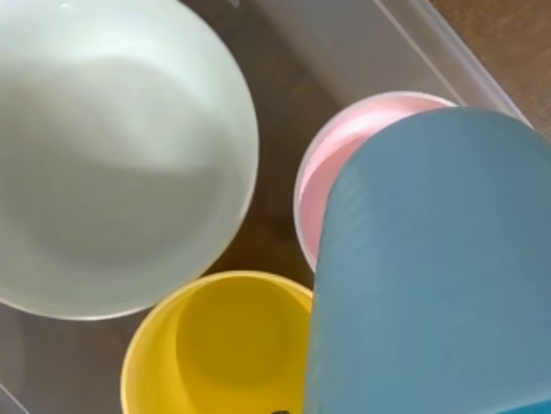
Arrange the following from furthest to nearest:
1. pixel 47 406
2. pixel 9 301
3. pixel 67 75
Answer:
pixel 47 406
pixel 67 75
pixel 9 301

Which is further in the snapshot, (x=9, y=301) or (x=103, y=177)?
(x=103, y=177)

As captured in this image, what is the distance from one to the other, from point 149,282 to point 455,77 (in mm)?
179

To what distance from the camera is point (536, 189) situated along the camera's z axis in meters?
0.10

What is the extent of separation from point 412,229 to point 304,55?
0.20m

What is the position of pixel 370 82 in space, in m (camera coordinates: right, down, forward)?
(0.047, -0.061, 0.280)

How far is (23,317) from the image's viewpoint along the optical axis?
0.27m

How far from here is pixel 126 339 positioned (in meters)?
0.27

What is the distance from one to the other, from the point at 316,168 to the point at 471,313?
0.393 feet

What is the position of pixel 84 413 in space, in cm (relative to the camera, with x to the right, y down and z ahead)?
(-9.1, 9.8, 27.0)

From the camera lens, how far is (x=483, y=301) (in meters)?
0.07

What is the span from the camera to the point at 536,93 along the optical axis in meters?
0.28

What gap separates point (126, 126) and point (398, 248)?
178 millimetres

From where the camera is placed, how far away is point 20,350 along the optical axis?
27.1 centimetres

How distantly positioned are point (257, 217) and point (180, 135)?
58 millimetres

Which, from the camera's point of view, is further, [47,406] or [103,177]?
[47,406]

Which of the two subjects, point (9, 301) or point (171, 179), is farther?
point (171, 179)

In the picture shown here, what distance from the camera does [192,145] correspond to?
9.42 inches

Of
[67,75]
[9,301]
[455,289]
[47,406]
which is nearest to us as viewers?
[455,289]

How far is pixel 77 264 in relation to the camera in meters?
0.23

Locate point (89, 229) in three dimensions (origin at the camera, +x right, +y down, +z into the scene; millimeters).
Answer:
(-76, 10, 240)

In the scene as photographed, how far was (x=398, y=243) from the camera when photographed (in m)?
0.10
